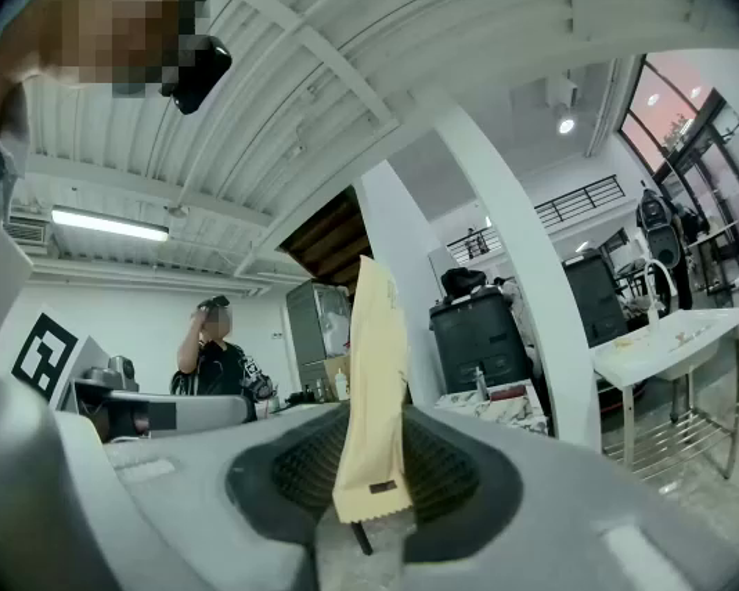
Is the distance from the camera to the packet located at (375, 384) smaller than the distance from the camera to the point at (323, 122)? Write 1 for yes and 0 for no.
1
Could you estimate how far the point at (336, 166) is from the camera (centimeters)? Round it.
165 cm
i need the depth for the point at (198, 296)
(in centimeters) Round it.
270 cm
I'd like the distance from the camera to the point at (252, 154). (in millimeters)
1503 mm
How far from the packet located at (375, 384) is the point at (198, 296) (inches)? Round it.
145 in
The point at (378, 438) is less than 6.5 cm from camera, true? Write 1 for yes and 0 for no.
0
